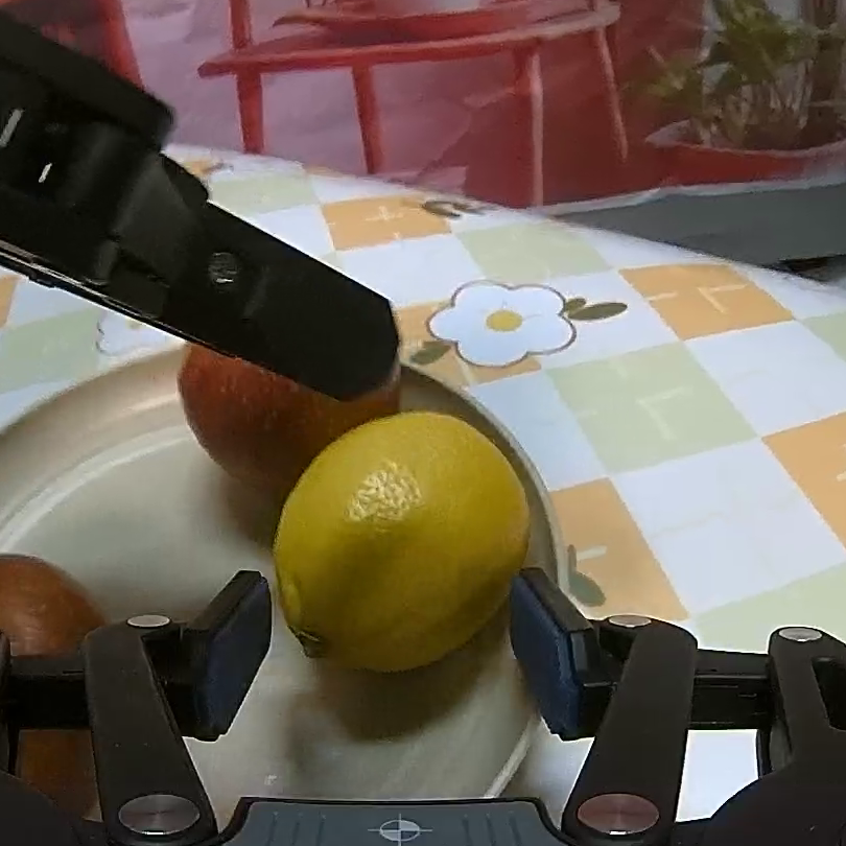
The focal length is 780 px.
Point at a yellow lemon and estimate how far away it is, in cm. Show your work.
Location: (405, 529)
Edges: (288, 623), (507, 462)
Size in pixels = sqrt((507 - 288)**2 + (623 - 462)**2) = 272 px
True size ~ 5.8 cm
Distance from the camera = focal length * true size / size in pixels = 780 * 5.8 / 272 = 16.6 cm
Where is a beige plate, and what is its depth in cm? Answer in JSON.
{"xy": [103, 482], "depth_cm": 24.4}
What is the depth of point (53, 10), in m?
0.667
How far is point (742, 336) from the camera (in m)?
0.272
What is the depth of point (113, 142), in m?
0.067
